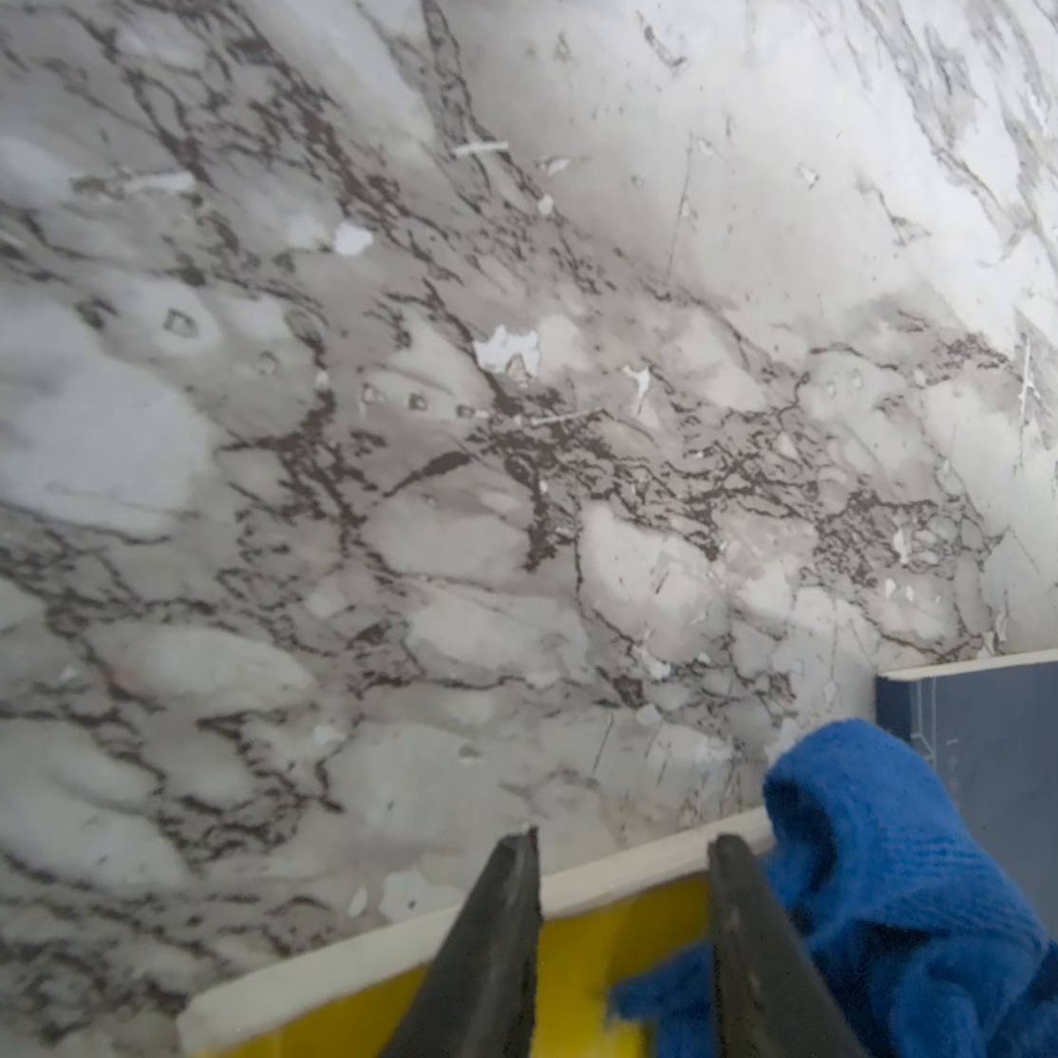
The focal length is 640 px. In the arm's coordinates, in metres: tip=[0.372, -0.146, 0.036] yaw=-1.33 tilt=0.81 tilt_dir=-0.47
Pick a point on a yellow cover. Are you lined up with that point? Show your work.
Yellow cover: pixel (607, 965)
Spot straight below the gripper: (539, 817)
Offset right in the picture ≈ 0.001 m
Offset up in the picture ≈ -0.015 m
Picture right, in the arm's axes = (cos(yaw), sin(yaw)) = (cos(-1.33), sin(-1.33)) = (0.238, -0.971)
Picture up, in the arm's axes = (-sin(yaw), cos(yaw)) = (0.971, 0.238)
Move = offset right × picture right + offset up × picture up = 0.001 × (0.238, -0.971) + (-0.015) × (0.971, 0.238) = (-0.014, -0.005) m
Goal = tip + move = (0.372, -0.146) + (-0.014, -0.005) = (0.358, -0.151) m
Distance to move = √((-0.014)² + (-0.005)²) = 0.015 m
Lined up (within 0.02 m)? 0.015 < 0.02, so yes
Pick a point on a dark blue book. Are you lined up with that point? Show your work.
Dark blue book: pixel (1048, 784)
Spot straight below the gripper: (539, 817)
Offset right in the picture ≈ 0.150 m
Offset up in the picture ≈ -0.015 m (measured parallel to the ground, though from here the point appears above the landing spot)
Picture right, in the arm's axes = (cos(yaw), sin(yaw)) = (cos(-1.33), sin(-1.33)) = (0.238, -0.971)
Picture up, in the arm's axes = (-sin(yaw), cos(yaw)) = (0.971, 0.238)
Move = offset right × picture right + offset up × picture up = 0.150 × (0.238, -0.971) + (-0.015) × (0.971, 0.238) = (0.021, -0.149) m
Goal = tip + move = (0.372, -0.146) + (0.021, -0.149) = (0.393, -0.295) m
Distance to move = √(0.021² + (-0.149)²) = 0.150 m
Lined up (within 0.02 m)? 0.150 ≥ 0.02, so no
